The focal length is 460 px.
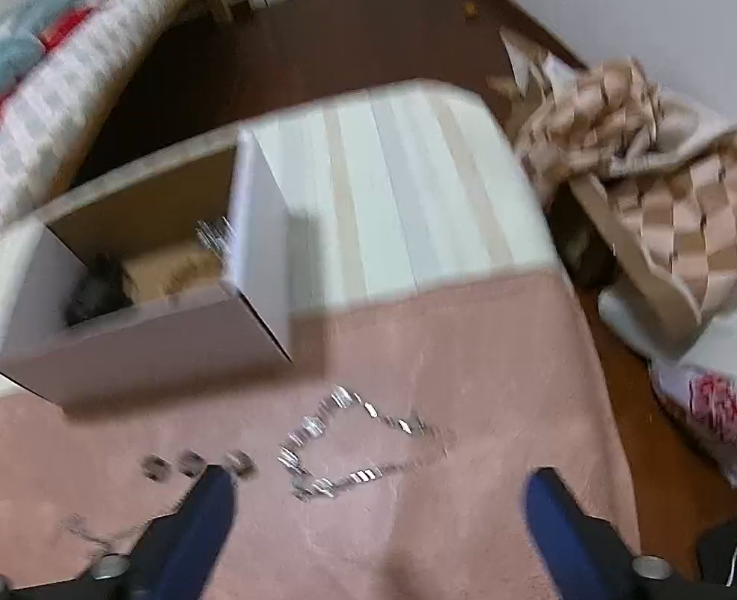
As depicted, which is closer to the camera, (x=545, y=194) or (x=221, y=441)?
(x=221, y=441)

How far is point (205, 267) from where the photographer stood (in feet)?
0.961

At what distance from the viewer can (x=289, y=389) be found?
0.235 metres

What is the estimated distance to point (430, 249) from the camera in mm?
267

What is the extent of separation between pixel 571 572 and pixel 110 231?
0.333 metres

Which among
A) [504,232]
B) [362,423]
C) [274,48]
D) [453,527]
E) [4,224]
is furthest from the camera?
[274,48]

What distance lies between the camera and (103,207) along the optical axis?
0.276m

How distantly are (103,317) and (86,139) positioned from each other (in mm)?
614

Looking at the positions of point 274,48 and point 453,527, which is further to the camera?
point 274,48

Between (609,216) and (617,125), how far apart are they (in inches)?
5.87

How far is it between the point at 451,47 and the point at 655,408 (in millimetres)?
1186

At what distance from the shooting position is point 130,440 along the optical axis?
23.7cm

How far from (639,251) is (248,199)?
48.0cm

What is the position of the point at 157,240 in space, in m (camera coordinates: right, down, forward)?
(-0.152, -0.046, 0.308)

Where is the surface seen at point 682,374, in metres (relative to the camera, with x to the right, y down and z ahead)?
(0.411, 0.087, 0.498)

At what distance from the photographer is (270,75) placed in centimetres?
137.8

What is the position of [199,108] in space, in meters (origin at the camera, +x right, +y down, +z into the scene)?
(-0.549, -0.634, 1.350)

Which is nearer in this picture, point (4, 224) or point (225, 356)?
point (225, 356)

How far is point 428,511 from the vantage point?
0.188 metres

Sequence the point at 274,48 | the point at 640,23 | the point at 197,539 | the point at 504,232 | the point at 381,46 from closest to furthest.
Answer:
the point at 197,539, the point at 504,232, the point at 640,23, the point at 381,46, the point at 274,48

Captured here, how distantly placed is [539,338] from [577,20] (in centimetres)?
112.4

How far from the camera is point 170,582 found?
0.217ft

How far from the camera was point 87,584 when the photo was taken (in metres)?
0.059
